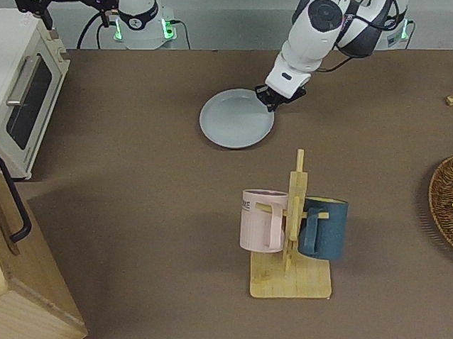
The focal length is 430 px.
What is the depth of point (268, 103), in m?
1.061
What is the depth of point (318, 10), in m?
0.816
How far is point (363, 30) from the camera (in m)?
0.888
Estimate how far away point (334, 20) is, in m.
0.816
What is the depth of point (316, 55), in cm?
86.5
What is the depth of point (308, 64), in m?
0.891
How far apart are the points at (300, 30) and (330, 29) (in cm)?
5.7
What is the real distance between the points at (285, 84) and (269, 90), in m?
0.106
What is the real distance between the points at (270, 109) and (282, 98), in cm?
6.4
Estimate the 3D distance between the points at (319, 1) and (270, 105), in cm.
31.7
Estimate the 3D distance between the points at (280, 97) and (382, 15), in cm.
30.4
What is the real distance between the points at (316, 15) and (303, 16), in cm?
2.6
